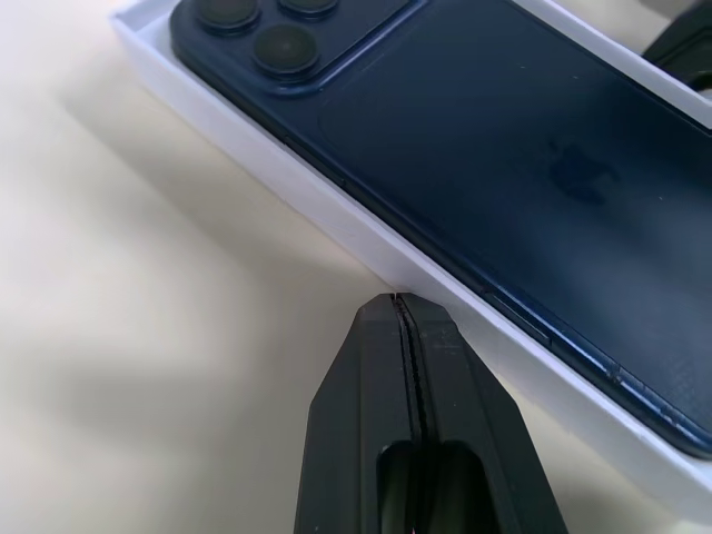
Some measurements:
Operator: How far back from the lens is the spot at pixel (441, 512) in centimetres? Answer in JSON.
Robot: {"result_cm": 6.0}
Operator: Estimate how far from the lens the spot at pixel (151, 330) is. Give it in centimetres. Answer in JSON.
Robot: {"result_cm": 9.5}
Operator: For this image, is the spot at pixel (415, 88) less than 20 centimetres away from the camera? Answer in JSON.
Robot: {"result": true}
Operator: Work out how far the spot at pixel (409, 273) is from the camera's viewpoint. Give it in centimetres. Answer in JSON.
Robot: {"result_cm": 9.1}
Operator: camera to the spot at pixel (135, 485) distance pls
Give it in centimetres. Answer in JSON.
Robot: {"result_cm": 8.4}
